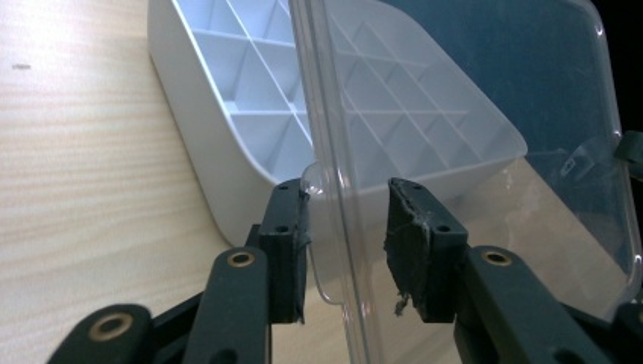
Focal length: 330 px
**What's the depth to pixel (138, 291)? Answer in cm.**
16.6 cm.

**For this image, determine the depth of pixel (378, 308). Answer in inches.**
3.9 in.

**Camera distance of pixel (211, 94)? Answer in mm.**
171 mm.

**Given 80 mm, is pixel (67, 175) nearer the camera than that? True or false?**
False.

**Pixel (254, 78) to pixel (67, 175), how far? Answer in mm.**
139 mm.

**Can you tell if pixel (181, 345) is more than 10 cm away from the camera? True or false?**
False.

